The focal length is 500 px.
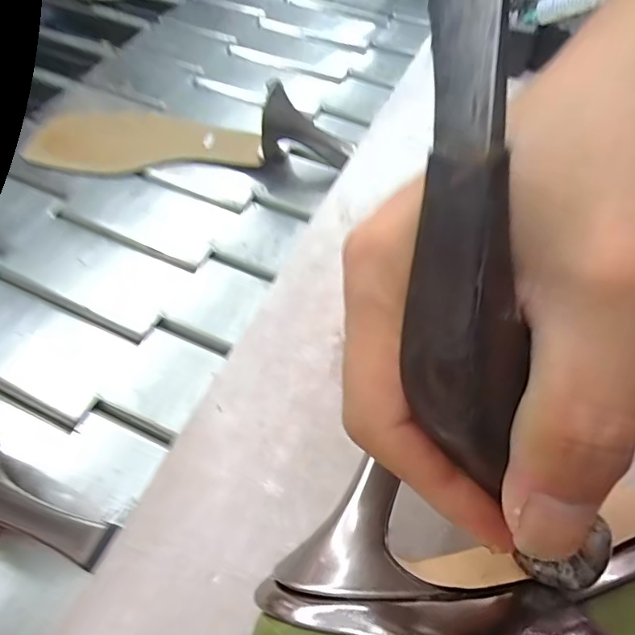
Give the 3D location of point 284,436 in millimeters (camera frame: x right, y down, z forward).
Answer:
(-15, 54, 227)

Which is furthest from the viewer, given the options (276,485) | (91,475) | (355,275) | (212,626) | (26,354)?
(26,354)

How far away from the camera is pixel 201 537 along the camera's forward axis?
20.2 centimetres

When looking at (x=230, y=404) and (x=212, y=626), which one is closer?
(x=212, y=626)

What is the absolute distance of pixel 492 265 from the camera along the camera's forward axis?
10.2 cm

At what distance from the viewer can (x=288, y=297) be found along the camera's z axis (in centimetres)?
26.9

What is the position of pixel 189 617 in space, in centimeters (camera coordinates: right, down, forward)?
(-4.8, 11.2, 18.6)

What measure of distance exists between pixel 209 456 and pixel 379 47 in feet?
1.529

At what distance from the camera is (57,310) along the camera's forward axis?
1.075 feet

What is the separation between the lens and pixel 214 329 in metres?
0.319

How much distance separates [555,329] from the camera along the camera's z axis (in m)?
0.105

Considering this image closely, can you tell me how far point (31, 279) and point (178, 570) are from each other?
0.782 feet

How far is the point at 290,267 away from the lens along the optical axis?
285 millimetres

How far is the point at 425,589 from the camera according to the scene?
0.153m

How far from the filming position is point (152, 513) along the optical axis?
20.5 centimetres

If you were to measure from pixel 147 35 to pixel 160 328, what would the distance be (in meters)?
0.378

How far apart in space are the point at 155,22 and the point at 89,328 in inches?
15.48

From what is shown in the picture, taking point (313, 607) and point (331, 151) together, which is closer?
point (313, 607)

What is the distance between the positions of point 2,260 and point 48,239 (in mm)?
33

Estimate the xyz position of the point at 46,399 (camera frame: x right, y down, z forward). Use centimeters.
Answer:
(-16.0, 4.8, 29.3)

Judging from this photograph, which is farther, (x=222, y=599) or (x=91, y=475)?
(x=91, y=475)

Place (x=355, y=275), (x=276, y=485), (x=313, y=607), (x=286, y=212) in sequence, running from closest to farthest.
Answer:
1. (x=355, y=275)
2. (x=313, y=607)
3. (x=276, y=485)
4. (x=286, y=212)

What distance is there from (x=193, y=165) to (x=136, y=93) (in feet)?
0.393
